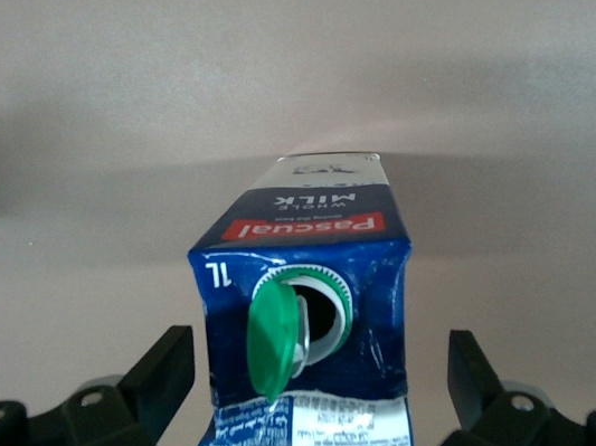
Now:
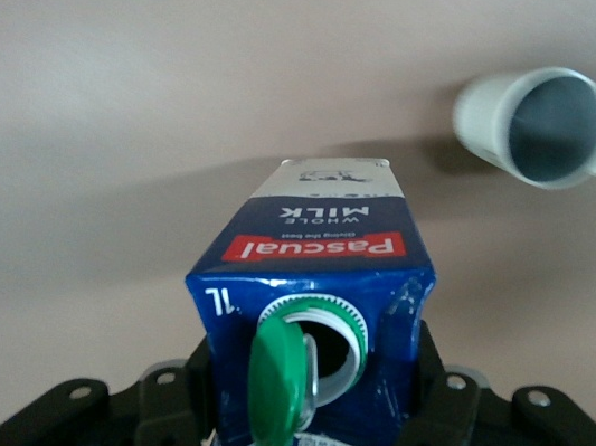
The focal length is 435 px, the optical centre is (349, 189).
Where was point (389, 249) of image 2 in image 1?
moved
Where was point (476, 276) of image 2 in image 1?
out of view
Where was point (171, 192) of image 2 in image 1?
[494, 293]
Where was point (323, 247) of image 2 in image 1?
moved
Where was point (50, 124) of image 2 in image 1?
hidden
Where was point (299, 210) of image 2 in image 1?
moved
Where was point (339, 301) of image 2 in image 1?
moved
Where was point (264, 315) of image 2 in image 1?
moved
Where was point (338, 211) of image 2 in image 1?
moved
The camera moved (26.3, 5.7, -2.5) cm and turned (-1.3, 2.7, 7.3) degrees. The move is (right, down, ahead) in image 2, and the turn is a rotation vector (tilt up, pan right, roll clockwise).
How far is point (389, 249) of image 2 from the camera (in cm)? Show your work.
In image 1: it moved, so can't triangulate
Depth by eye ≈ 13.6 cm
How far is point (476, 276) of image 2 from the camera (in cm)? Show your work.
In image 1: out of view, so can't triangulate
Depth by eye ≈ 42.5 cm
